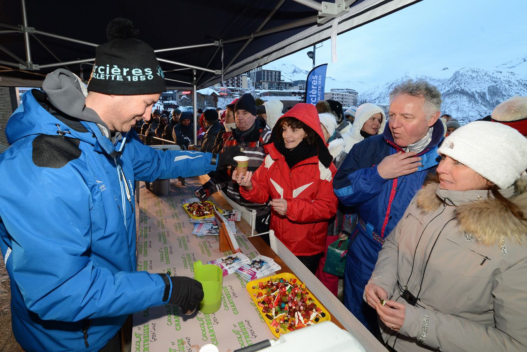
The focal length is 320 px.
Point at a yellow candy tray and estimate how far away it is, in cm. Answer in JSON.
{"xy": [286, 278], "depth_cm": 148.5}
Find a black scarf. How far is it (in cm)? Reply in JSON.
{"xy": [296, 152], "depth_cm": 199.7}
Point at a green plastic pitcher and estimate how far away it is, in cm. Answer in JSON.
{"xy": [209, 286], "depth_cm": 122.8}
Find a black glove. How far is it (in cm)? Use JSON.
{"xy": [185, 293], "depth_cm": 108.7}
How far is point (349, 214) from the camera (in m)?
2.34
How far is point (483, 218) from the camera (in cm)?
104.3
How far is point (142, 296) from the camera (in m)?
1.01
